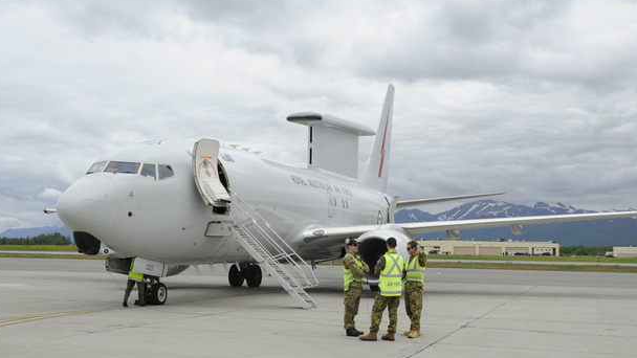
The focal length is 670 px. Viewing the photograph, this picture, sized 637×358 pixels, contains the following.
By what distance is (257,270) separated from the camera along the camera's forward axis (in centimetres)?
2366

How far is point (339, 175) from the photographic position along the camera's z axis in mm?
28616

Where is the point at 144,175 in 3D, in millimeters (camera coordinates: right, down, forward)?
(-4039, -84, 15621)

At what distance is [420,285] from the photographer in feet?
38.4

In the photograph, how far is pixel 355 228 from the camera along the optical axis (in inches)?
827

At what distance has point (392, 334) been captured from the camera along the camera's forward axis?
11.0 m

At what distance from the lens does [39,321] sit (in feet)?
40.7

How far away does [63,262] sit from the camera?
1803 inches

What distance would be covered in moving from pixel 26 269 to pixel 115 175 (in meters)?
22.5

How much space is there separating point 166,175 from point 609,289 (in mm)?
18287

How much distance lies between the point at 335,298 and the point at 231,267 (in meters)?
5.67

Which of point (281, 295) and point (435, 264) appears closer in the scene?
point (281, 295)

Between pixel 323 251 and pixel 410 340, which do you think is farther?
pixel 323 251

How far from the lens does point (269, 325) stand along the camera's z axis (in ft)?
41.3

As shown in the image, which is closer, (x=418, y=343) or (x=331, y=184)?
(x=418, y=343)

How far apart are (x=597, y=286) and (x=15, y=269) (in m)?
28.0

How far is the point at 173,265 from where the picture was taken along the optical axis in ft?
58.3

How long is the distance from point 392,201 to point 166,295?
17.3 m

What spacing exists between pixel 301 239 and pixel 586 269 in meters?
32.1

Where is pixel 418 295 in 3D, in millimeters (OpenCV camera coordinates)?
(1700, 1986, 11445)

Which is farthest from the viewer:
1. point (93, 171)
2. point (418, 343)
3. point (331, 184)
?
point (331, 184)

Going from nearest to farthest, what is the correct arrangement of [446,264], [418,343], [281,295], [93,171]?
[418,343], [93,171], [281,295], [446,264]

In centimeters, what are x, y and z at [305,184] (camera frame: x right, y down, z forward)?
(-44, 20, 2276)
